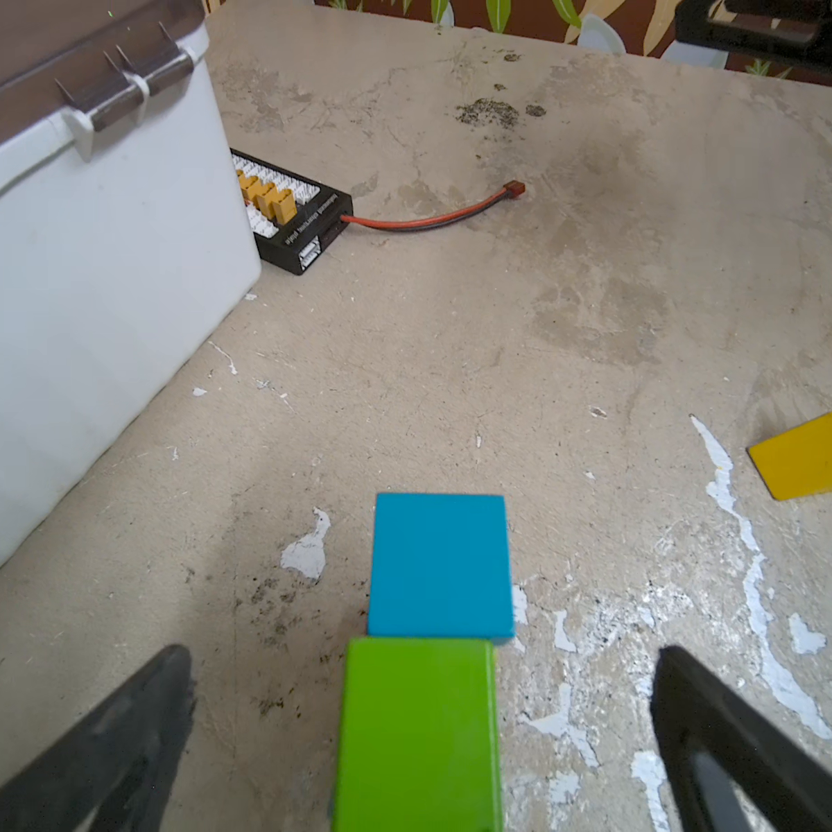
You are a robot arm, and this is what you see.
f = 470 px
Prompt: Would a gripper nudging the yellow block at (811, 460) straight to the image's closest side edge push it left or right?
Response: Right.

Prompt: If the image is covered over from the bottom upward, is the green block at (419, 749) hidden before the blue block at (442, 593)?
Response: Yes.

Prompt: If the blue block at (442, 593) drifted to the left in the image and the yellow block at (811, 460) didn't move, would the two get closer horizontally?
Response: No.

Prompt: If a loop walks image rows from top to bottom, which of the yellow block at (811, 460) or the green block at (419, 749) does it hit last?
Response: The green block.

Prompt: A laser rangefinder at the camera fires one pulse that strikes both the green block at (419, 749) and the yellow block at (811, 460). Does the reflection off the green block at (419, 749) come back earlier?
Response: Yes.

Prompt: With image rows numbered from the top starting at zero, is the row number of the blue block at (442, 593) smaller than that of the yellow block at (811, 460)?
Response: No.

